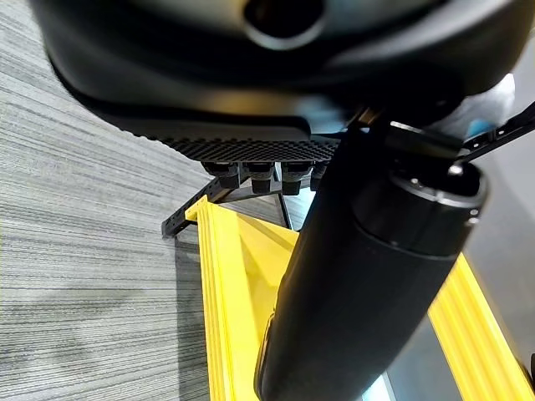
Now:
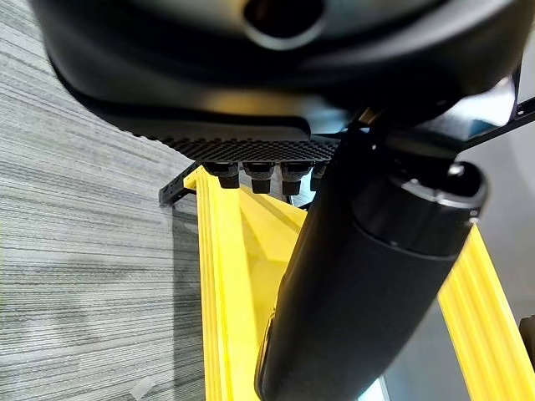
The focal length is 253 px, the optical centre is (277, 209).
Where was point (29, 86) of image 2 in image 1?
[38, 133]
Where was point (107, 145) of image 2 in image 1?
[112, 184]
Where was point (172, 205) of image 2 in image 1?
[174, 236]
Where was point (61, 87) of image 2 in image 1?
[68, 132]
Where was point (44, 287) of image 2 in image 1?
[52, 325]
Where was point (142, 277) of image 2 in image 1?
[146, 310]
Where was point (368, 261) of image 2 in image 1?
on the gripper
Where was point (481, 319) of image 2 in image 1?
[471, 336]
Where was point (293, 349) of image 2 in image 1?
on the gripper
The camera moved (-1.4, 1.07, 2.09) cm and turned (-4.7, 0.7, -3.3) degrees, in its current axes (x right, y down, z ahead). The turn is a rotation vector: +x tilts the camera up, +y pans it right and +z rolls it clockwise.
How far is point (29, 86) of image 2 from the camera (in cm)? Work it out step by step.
Same point in image 1: (38, 133)
Lens distortion: small
With the camera's turn undone = (38, 133) rotated by (4.7, -0.7, 3.3) degrees = (30, 94)
Shift in y = 94 - 86 = 8 px, too small to triangulate
Depth by eye ≈ 52.9 cm
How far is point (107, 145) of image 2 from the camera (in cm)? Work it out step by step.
Same point in image 1: (112, 184)
Lens distortion: small
With the camera's turn undone = (112, 184) rotated by (4.7, -0.7, 3.3) degrees = (108, 153)
Shift in y = 153 - 145 = 8 px, too small to triangulate
Depth by eye ≈ 62.1 cm
